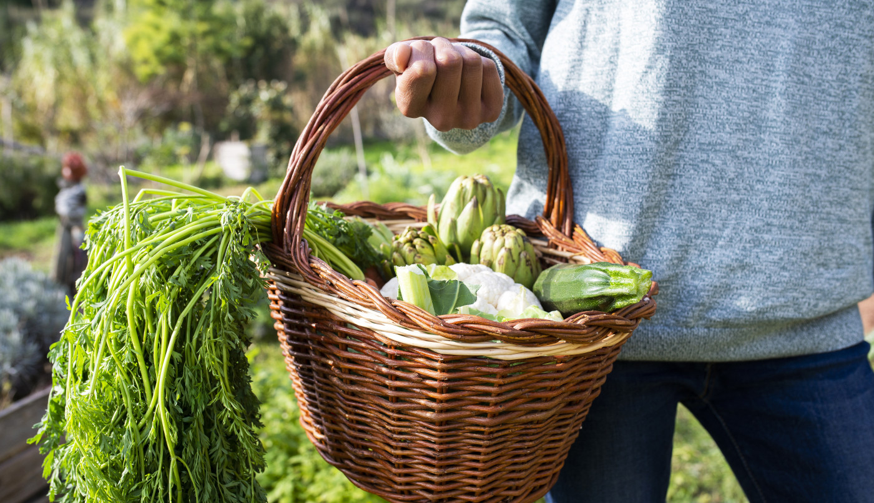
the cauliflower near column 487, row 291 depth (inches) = 20.8
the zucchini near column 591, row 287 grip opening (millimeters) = 36
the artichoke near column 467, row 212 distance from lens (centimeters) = 61.4
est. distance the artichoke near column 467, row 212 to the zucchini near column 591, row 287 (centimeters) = 16.3
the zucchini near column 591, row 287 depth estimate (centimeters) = 49.6
